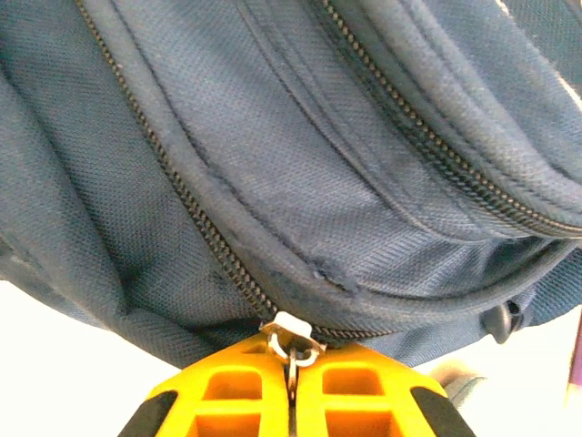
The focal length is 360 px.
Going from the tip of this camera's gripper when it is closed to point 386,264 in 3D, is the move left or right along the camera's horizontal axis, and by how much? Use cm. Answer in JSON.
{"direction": "right", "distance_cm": 2.3}

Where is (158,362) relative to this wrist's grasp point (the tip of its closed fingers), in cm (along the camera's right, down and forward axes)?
(-6.2, 3.6, 7.4)

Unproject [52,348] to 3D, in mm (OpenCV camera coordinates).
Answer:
(-101, 57, 151)

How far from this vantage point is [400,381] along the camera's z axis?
6.5cm

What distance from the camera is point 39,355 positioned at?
149mm

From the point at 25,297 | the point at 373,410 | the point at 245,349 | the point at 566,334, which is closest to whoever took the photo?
the point at 373,410

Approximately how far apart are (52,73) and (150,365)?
132 mm

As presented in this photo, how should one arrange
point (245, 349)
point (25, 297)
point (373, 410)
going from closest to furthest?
1. point (373, 410)
2. point (245, 349)
3. point (25, 297)

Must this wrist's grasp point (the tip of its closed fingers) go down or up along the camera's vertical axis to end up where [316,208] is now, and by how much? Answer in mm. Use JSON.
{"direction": "up", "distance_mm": 36}

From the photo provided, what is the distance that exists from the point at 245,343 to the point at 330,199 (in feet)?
0.13

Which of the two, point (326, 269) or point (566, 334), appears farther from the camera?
point (566, 334)

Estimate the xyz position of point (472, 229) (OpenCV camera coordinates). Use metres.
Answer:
(0.046, 0.003, 0.087)

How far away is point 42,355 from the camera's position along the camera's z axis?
0.15 meters

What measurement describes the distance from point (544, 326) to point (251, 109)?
335mm

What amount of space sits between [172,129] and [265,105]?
2.3 centimetres

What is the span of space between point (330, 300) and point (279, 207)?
2.5 centimetres

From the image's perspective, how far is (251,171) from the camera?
0.08 m

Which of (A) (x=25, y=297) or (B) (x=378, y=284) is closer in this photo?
(B) (x=378, y=284)

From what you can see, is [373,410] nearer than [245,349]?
Yes

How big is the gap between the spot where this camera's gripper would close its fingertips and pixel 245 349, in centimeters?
1.8

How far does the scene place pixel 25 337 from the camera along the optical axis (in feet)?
0.48

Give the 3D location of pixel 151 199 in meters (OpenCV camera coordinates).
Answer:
(-0.034, -0.004, 0.090)

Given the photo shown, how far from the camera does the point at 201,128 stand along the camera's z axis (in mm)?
83

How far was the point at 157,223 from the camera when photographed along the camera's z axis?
0.298 feet

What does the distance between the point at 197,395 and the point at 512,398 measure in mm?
306

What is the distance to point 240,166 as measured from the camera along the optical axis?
8.4 centimetres

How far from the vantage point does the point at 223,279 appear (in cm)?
9.0
